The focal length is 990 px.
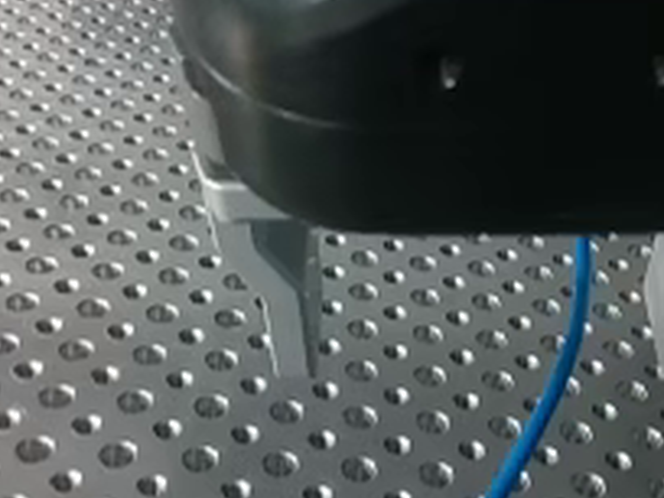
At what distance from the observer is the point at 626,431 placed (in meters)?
0.267

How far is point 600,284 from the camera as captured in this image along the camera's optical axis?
333mm

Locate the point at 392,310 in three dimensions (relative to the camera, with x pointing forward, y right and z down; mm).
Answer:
(311, 19, 19)

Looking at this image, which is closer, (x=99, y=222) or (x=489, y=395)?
(x=489, y=395)

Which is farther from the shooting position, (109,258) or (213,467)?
(109,258)

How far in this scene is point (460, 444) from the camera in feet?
0.850

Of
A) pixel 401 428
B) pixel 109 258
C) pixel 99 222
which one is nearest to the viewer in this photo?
pixel 401 428

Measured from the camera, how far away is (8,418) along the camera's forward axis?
26.1 cm

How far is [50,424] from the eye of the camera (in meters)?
0.256

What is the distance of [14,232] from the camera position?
0.332 m

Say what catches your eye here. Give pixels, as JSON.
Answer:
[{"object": "blue cable", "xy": [515, 450]}]

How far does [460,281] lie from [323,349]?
0.059m

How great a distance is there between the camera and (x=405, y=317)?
0.306 metres

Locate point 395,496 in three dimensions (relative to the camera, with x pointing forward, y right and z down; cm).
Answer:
(24.3, 1.6, 6.2)

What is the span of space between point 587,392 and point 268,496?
0.101 metres

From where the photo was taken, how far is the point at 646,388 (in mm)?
284

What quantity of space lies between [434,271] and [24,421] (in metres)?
0.138
